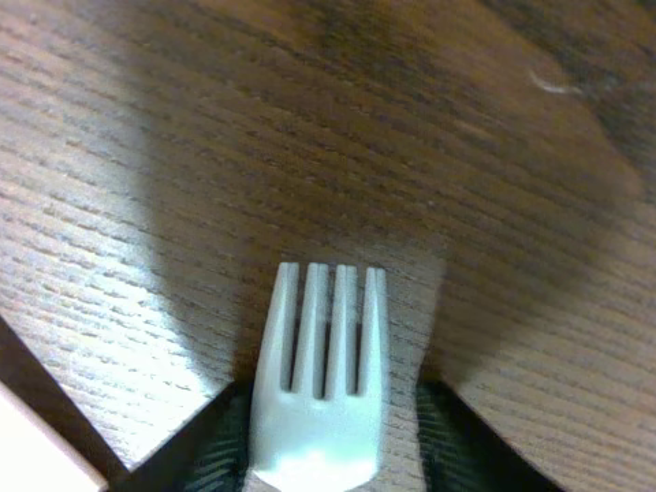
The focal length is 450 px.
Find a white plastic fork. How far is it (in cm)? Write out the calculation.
Position in the image: (317, 424)
Endpoints: (256, 375), (387, 382)
Size in the image = √((387 − 256)² + (382 − 375)²) = 131 px
Actual size ≈ 2.4 cm
Depth = focal length × actual size / size in the image = 450 × 2.4 / 131 = 8.2 cm
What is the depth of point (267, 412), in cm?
8.1
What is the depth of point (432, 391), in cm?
8.4
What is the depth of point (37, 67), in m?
0.065
